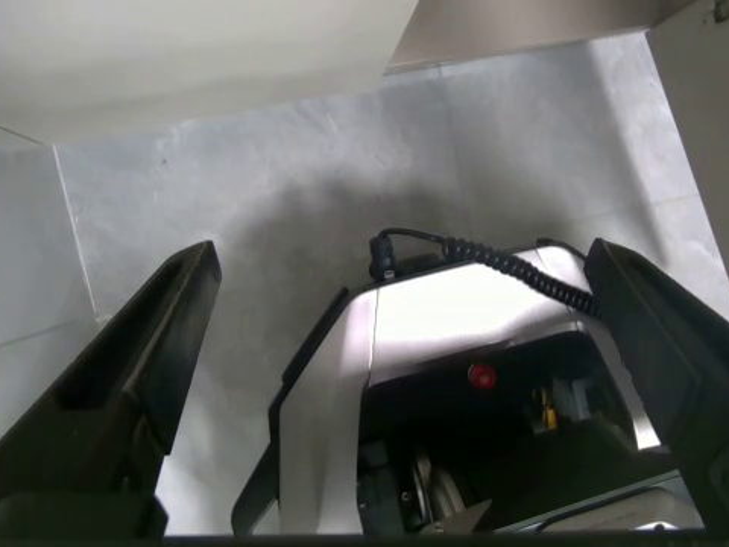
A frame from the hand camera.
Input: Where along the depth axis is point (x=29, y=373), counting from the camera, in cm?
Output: 53.4
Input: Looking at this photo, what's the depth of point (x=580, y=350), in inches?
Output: 21.1
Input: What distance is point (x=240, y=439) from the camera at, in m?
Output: 0.729
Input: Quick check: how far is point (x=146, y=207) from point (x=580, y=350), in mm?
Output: 590
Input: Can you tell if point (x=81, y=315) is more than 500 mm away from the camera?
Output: Yes.
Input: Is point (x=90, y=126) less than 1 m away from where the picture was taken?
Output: Yes.
